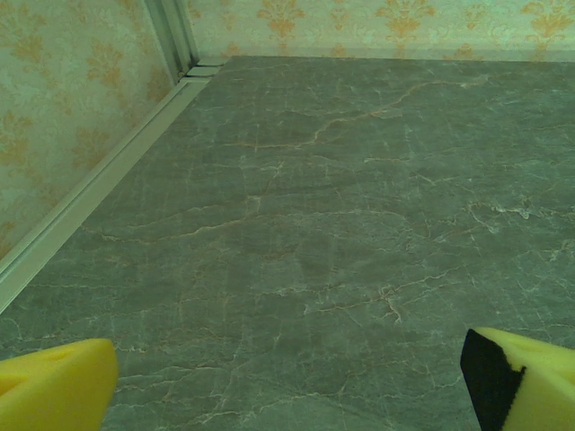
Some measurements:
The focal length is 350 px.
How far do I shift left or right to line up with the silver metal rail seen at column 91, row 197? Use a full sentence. Seen from the wrist camera, the silver metal rail seen at column 91, row 197 is offset from the fingertips by 6.4 inches left.
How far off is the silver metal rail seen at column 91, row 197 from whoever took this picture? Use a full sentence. The silver metal rail seen at column 91, row 197 has a depth from the camera of 11.4 inches.
